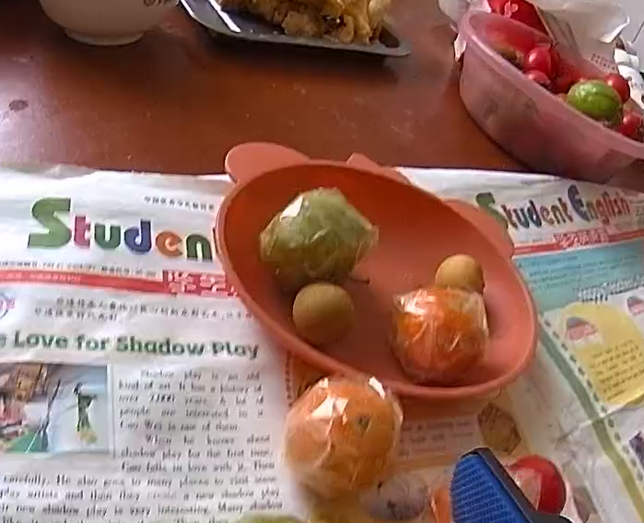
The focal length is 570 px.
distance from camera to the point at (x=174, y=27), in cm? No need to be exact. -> 42cm
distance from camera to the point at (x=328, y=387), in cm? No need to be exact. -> 19cm
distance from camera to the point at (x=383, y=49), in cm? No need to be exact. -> 47cm
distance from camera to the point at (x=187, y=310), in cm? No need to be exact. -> 23cm
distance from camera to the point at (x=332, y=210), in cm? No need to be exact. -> 24cm
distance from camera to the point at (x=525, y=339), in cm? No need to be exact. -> 26cm
